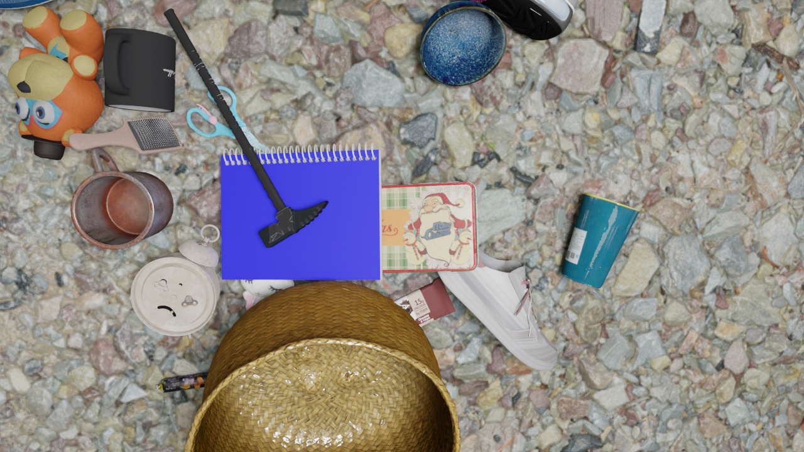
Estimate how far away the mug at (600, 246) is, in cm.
81.5
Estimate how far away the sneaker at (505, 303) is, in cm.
79.1
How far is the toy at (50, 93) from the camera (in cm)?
68.3
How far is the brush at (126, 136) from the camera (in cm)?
68.9
